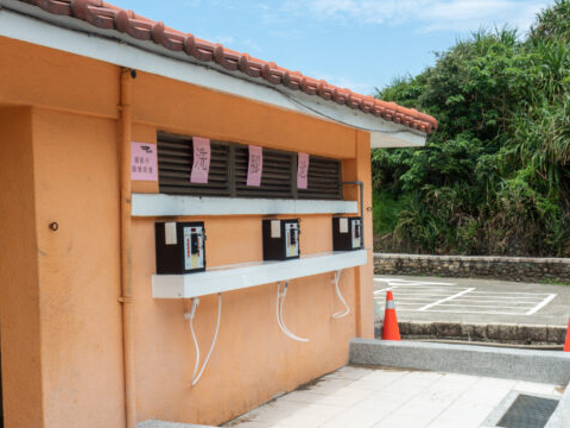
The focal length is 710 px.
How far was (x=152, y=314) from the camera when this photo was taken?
507cm

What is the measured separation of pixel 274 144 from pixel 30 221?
298cm

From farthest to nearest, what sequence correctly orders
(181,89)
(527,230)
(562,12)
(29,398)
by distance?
(562,12), (527,230), (181,89), (29,398)

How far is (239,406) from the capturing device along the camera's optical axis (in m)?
6.11

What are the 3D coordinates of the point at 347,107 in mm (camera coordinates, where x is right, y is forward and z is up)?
(589, 6736, 1004)

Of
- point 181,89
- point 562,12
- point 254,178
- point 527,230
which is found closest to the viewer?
point 181,89

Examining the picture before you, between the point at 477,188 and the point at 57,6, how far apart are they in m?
18.3

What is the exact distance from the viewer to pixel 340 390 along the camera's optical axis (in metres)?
6.88

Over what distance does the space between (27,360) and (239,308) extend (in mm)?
2235

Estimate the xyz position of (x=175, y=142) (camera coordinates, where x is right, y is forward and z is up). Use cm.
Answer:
(-85, 546, 55)

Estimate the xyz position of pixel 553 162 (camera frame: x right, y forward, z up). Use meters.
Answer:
(7.05, 18.67, 1.35)

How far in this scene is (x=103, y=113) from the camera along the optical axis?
15.2 feet

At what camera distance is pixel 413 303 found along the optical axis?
14.4m

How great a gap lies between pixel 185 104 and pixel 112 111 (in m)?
0.80

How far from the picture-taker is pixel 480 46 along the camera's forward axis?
2272 centimetres

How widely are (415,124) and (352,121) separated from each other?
1.39 metres

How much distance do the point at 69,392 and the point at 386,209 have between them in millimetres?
19054

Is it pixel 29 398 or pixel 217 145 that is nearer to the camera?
pixel 29 398

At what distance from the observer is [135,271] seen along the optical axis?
16.1 feet

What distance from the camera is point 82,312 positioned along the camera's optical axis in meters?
4.47

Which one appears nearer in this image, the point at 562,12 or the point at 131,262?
the point at 131,262

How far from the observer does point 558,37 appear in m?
23.0

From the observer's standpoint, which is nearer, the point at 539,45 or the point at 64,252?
the point at 64,252
